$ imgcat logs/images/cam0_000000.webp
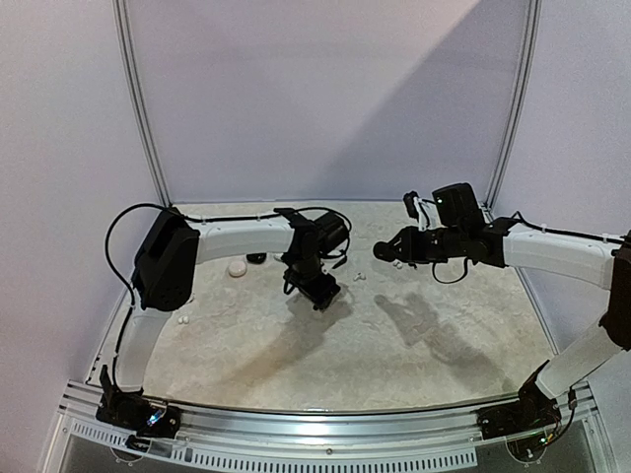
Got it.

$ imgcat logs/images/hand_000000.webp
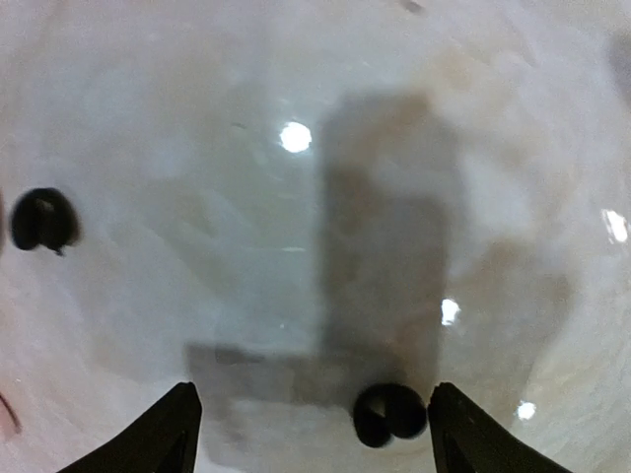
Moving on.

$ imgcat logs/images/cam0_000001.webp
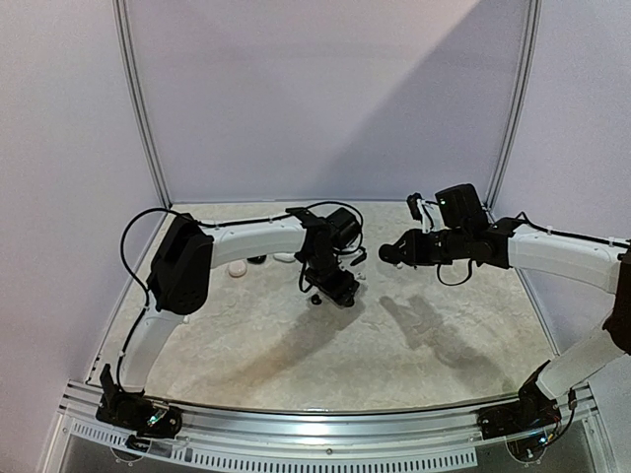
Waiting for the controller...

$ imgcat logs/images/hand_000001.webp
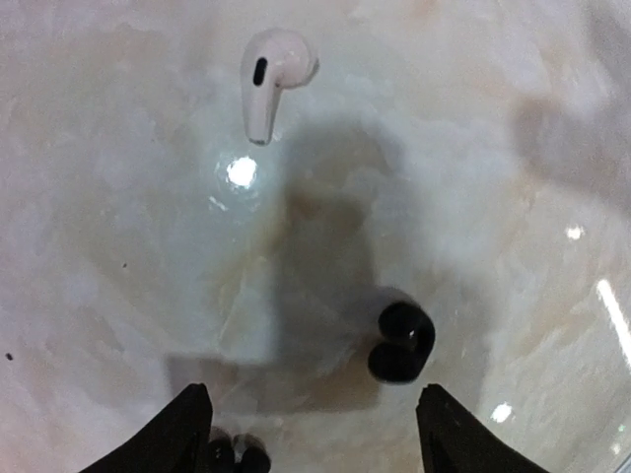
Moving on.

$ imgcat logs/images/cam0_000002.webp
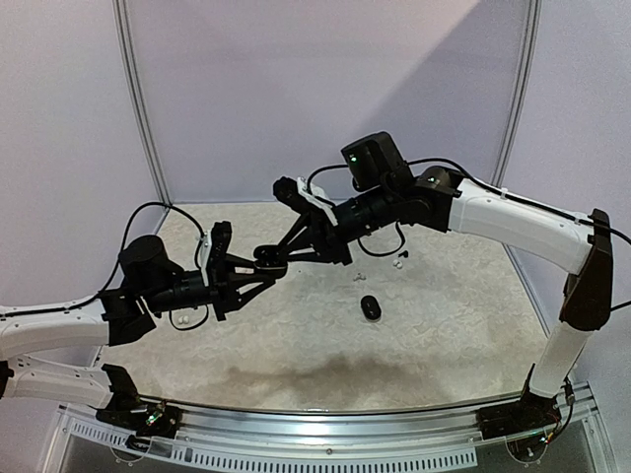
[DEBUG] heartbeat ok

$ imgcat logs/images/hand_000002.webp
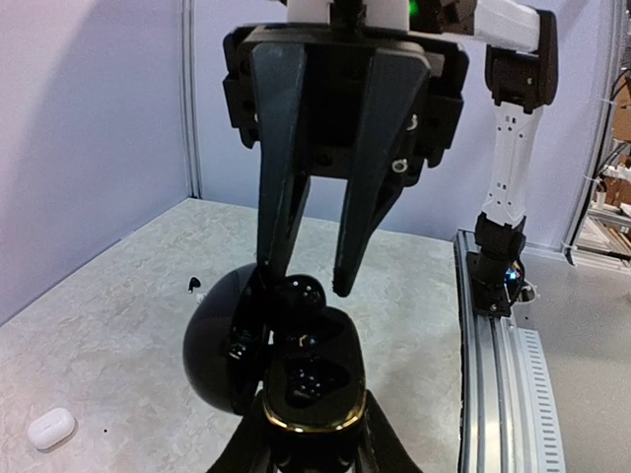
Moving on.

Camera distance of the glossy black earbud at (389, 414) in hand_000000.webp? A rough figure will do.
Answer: ~0.10 m
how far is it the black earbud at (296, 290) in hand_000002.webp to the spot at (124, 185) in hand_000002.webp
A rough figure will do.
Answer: ~0.74 m
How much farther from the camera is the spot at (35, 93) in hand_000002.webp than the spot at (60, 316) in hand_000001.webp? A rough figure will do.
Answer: 0.32 m
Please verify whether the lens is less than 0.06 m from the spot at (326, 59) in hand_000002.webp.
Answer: no
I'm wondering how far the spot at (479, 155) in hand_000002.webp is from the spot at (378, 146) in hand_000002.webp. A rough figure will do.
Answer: ~0.70 m
